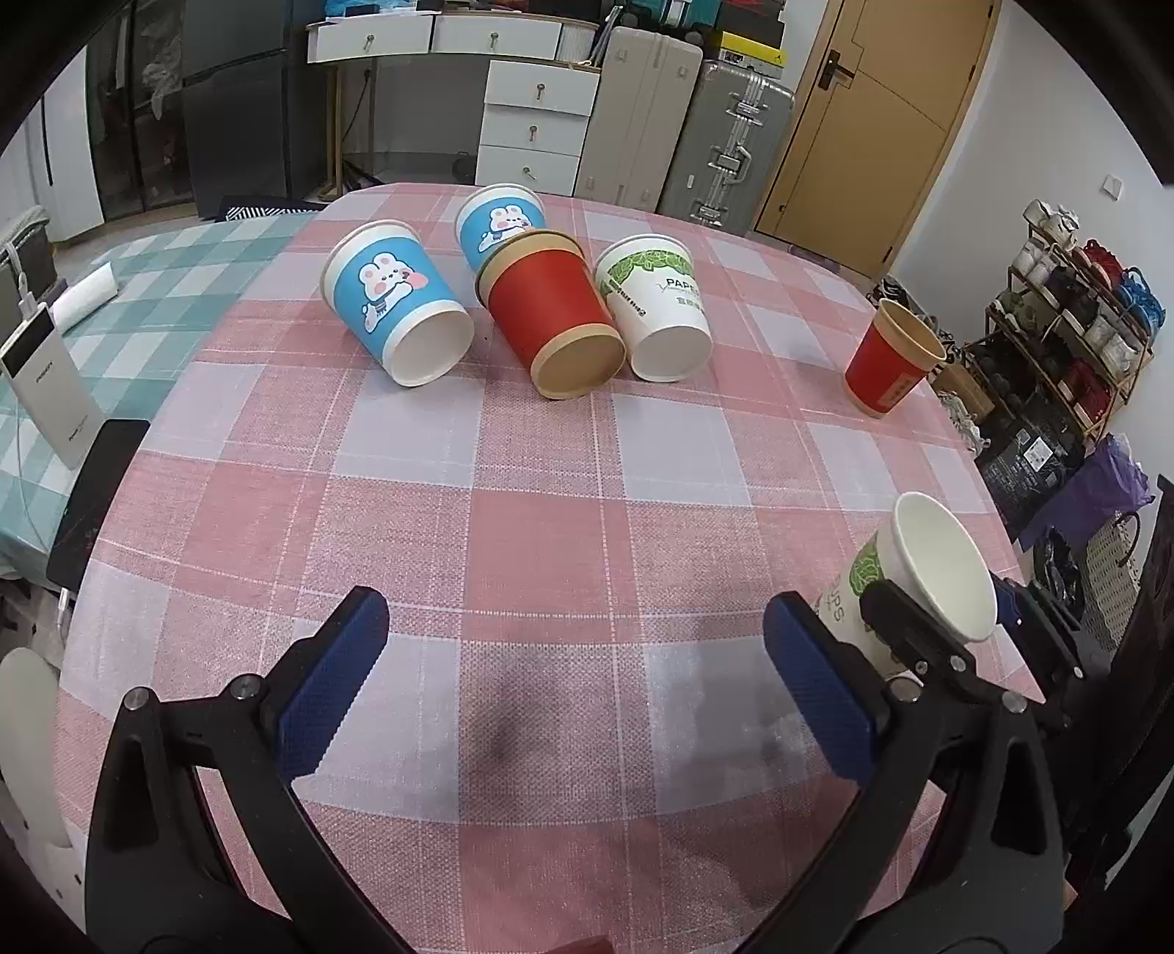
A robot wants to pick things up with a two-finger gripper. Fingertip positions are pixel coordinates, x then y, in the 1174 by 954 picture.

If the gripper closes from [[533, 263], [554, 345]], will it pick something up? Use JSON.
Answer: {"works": false, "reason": "slips"}

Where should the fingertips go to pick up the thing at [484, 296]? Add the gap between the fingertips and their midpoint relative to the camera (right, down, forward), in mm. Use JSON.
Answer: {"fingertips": [[486, 327], [614, 314]], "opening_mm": 82, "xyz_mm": [-12, -83, 255]}

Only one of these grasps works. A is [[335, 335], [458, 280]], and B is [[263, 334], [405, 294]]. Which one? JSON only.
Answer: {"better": "A", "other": "finger_hits_object"}

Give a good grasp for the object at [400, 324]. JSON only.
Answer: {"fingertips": [[335, 325], [449, 278]]}

